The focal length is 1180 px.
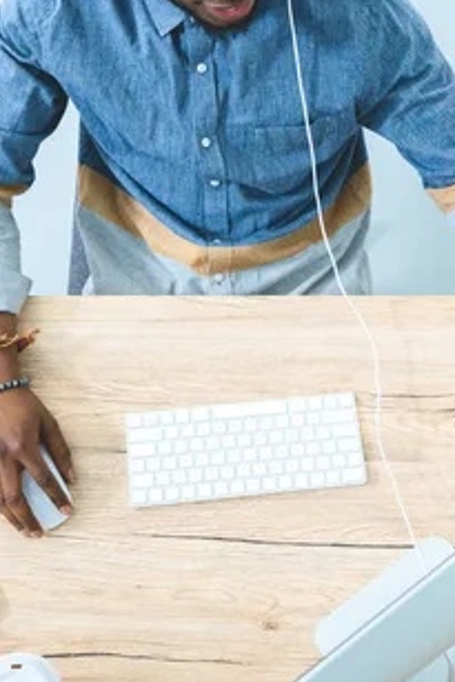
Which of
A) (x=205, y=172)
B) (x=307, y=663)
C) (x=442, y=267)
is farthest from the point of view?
(x=442, y=267)

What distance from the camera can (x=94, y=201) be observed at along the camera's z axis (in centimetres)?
147

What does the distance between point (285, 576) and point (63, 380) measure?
0.31 meters

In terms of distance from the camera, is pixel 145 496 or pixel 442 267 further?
pixel 442 267

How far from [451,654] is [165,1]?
66cm

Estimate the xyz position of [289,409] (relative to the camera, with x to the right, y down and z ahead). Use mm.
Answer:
(64, 70, 1210)

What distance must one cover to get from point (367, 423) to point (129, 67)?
0.44m

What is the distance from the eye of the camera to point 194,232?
1.43 metres

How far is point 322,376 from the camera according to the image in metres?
1.24

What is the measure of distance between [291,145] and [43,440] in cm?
41

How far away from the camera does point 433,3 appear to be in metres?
2.35

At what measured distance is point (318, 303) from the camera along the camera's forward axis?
1270 millimetres

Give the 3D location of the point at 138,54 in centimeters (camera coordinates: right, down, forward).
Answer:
(-9, -30, 121)

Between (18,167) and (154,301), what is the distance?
0.71 feet

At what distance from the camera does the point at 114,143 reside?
4.39 ft

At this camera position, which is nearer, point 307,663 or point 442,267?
point 307,663

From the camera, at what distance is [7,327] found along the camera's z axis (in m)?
1.25

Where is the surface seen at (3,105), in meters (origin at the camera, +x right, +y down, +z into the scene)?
(-0.24, -0.25, 1.26)

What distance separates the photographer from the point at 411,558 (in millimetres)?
1020

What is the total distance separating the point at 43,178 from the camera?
2217 millimetres

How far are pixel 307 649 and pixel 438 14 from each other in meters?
1.60

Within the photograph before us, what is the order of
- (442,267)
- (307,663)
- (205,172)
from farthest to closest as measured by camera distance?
(442,267) > (205,172) > (307,663)
